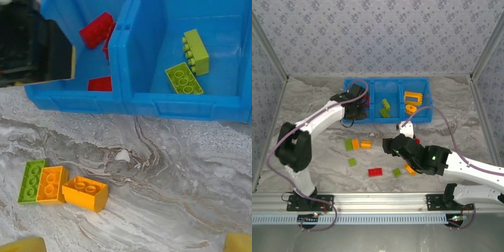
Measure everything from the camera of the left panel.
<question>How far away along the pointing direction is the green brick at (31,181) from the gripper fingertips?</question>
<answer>22.6 centimeters along the approach axis.</answer>
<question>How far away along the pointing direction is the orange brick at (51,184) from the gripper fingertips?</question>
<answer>20.7 centimeters along the approach axis.</answer>
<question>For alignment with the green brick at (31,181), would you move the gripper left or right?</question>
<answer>I'm going with left.</answer>
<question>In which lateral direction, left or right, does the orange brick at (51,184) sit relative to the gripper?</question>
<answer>It's left for the orange brick at (51,184).</answer>
